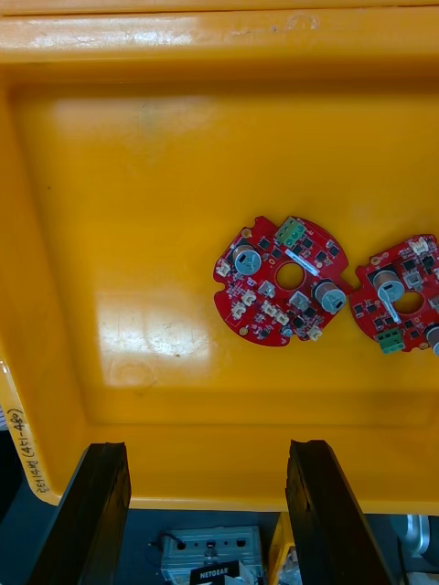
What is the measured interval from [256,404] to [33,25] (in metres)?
0.285

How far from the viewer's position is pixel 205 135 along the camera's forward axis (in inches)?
8.27

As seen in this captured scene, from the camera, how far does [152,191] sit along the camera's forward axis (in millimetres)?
226

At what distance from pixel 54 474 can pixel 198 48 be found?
0.291 metres

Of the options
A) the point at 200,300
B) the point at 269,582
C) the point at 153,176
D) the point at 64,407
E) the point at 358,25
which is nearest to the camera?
the point at 358,25

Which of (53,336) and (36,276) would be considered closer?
(36,276)

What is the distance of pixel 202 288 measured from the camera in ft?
0.843

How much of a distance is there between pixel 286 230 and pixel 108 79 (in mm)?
130

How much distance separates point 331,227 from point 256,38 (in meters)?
0.129

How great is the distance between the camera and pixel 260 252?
23.4 centimetres

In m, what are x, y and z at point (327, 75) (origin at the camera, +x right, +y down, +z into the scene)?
(0.058, -0.104, 0.178)

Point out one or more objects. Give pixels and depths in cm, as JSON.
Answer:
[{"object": "yellow bin", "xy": [110, 184], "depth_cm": 22.5}]

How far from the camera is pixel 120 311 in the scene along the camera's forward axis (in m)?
0.269

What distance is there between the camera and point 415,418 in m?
0.308

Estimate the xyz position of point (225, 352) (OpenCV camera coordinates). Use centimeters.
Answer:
(1.2, 5.4, 28.2)

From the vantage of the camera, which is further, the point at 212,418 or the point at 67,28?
the point at 212,418

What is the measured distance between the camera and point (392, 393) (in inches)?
11.66

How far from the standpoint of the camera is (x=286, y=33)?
133mm
